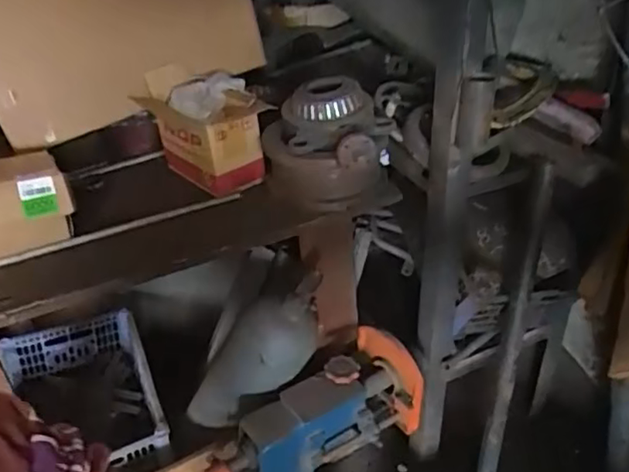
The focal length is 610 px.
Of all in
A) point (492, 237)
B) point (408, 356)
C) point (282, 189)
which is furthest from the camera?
point (492, 237)

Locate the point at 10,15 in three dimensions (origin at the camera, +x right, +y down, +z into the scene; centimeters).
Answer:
(-53.0, -38.4, 106.3)

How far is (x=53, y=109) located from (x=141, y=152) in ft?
0.60

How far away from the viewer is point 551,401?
1.76 metres

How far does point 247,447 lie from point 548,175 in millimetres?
733

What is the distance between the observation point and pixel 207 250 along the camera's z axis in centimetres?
93.8

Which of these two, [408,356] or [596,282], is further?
[408,356]

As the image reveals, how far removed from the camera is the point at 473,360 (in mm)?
1302

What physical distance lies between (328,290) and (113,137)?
52.4 cm

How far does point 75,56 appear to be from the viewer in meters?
1.11

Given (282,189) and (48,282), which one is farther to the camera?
(282,189)

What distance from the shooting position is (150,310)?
1685 millimetres

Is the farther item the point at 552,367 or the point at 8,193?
the point at 552,367

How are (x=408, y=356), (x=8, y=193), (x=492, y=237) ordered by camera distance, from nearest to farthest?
(x=8, y=193), (x=408, y=356), (x=492, y=237)

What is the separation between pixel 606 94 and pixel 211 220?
0.80 meters

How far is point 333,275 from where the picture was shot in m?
1.17

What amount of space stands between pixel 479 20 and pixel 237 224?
51.7 centimetres

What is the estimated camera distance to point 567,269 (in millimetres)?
1297

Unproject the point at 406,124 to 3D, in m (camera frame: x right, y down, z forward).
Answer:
(0.186, -0.226, 1.231)

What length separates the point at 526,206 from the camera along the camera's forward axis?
1.20 m

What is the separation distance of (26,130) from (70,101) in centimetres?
9.9

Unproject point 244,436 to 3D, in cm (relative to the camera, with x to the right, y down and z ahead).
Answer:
(-12.9, 36.7, 111.4)

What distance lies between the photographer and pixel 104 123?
122.6cm
